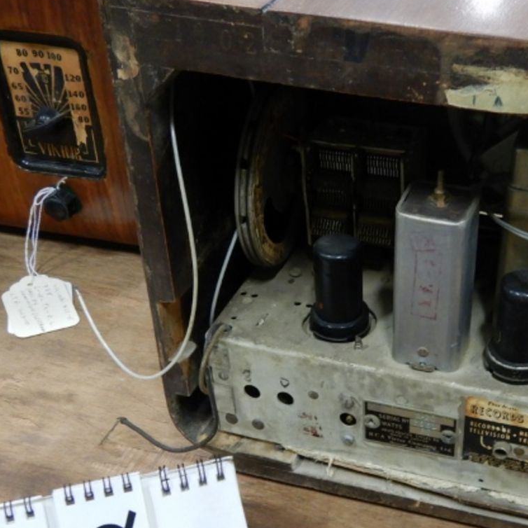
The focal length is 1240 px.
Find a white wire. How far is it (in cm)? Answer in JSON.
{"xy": [191, 247], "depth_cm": 63.7}
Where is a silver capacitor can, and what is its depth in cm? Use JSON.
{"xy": [433, 276], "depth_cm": 61.4}
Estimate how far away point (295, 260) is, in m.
0.725
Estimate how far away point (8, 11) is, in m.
0.770
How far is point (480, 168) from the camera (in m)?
0.726
